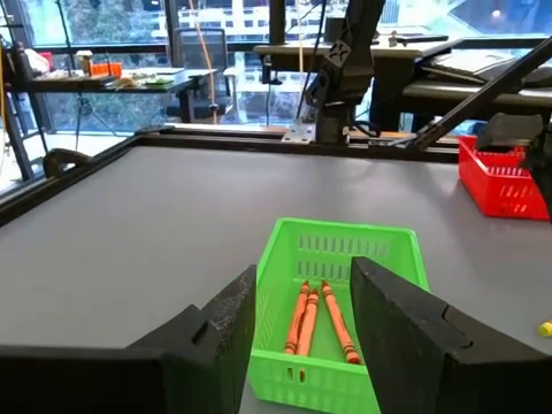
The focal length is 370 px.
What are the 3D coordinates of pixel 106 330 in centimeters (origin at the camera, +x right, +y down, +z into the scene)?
(-13.3, 9.7, 28.3)

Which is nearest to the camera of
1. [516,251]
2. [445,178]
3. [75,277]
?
[75,277]

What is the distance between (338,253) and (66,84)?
84.48 inches

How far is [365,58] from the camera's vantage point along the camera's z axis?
0.569 meters

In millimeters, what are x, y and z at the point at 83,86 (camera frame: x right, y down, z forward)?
(-1031, -643, 1944)

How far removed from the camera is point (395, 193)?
0.504 metres

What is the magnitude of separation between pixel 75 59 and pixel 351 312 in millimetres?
3886

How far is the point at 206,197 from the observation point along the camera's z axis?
499 mm

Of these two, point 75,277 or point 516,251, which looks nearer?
point 75,277

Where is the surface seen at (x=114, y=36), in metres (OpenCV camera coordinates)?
(-1.461, -1.542, 3.297)

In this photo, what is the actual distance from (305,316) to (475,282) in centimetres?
16.8

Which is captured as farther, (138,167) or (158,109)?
(158,109)

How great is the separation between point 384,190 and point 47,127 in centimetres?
405.0

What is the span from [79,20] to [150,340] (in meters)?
4.016

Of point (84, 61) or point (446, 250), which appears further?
point (84, 61)

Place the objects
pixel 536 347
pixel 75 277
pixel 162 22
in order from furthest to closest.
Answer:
pixel 162 22 → pixel 75 277 → pixel 536 347

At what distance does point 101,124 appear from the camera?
141.24 inches

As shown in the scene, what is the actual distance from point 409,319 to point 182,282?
29.6 centimetres

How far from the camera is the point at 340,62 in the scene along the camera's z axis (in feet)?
1.872

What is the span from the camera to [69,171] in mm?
550

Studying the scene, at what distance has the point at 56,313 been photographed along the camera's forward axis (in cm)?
30.0

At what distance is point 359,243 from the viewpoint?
0.314 meters

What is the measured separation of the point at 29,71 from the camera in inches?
78.46
